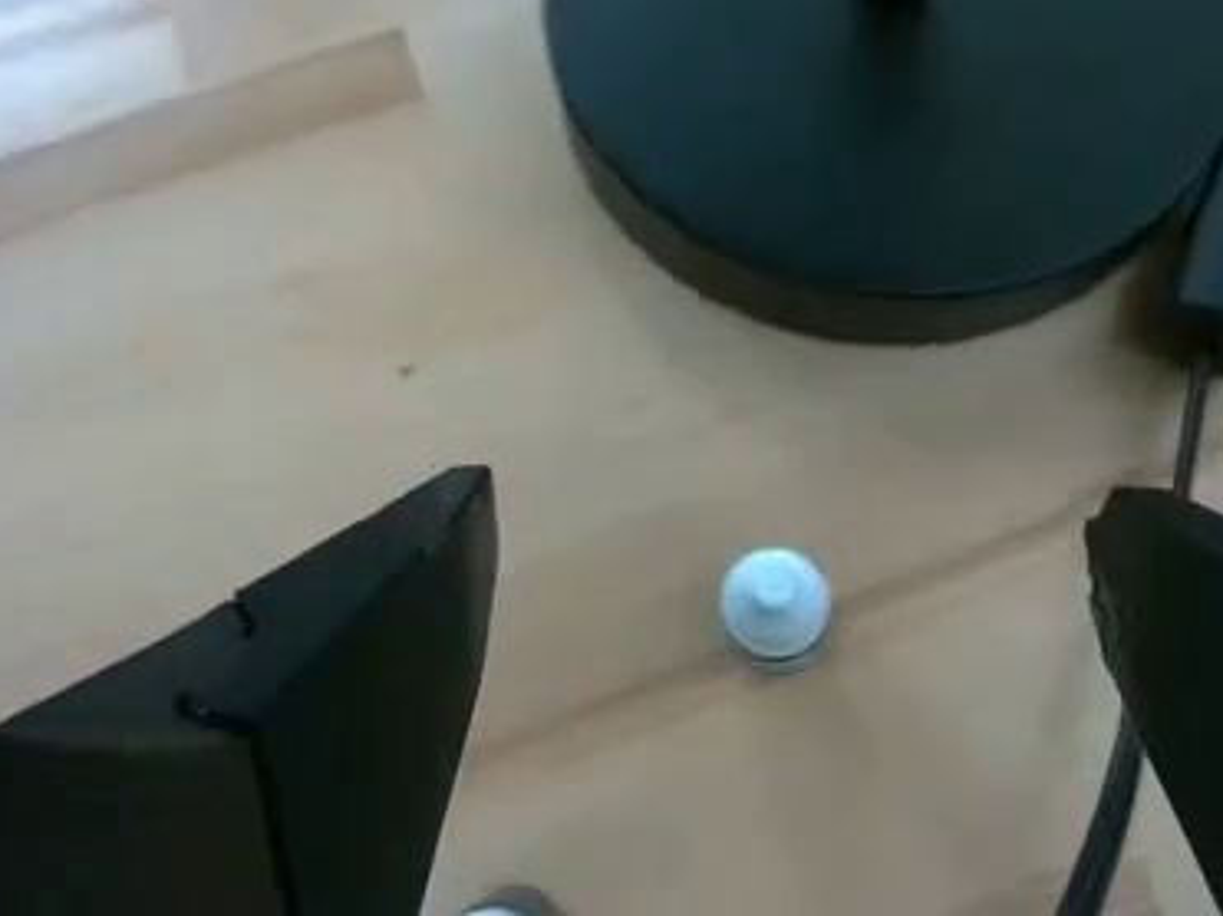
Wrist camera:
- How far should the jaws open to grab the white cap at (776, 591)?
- 0.019 m.
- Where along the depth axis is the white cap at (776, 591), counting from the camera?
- 0.183 m.
